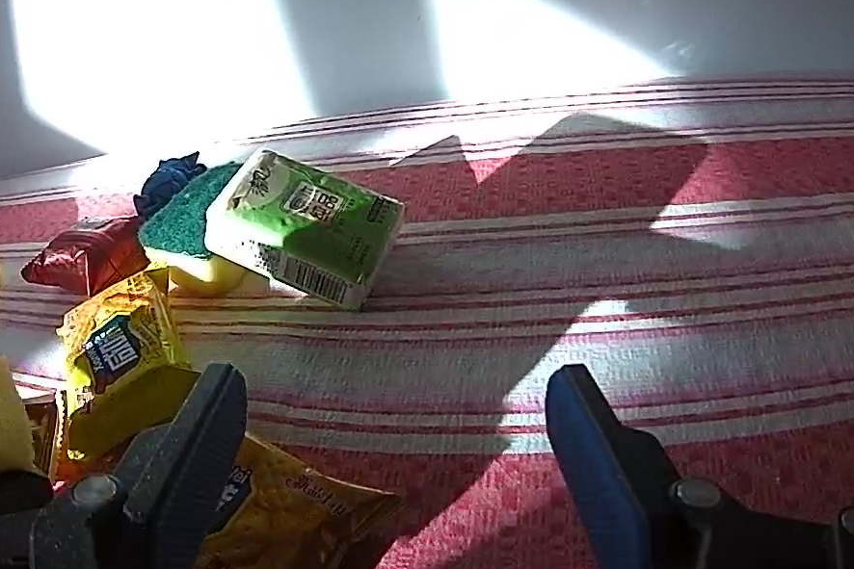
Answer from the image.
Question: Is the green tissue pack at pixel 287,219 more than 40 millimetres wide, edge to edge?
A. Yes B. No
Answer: A

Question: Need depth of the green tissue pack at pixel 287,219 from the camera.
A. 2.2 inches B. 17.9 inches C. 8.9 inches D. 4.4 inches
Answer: C

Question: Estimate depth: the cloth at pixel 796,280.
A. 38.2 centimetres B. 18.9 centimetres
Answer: B

